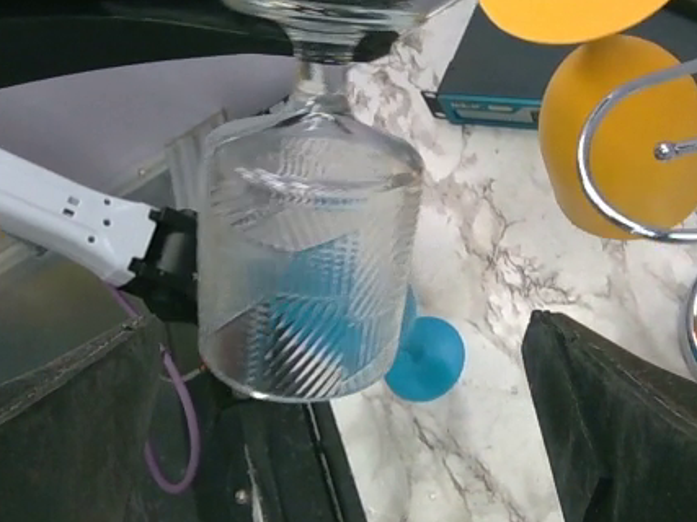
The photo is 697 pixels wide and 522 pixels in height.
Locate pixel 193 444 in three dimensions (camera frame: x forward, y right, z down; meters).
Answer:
(0.613, -0.146, 0.173)

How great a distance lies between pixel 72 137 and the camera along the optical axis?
789 millimetres

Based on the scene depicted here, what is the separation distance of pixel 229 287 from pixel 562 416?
0.101m

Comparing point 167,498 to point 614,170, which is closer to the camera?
point 614,170

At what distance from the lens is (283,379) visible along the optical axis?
0.192 metres

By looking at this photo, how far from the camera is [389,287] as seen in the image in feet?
0.616

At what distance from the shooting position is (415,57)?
716mm

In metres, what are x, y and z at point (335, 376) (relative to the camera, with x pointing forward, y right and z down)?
(0.192, -0.004, 0.034)

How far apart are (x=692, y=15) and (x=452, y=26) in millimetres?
263

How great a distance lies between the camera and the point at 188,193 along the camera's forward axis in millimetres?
781

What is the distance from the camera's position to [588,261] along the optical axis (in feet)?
1.701

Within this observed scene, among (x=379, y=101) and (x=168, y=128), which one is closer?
(x=379, y=101)

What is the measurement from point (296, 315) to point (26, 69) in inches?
4.01

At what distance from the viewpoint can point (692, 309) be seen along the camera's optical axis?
0.451m

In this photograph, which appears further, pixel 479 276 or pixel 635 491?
pixel 479 276

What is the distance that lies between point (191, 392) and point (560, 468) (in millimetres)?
560

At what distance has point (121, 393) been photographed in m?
0.127

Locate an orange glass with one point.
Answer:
(612, 124)
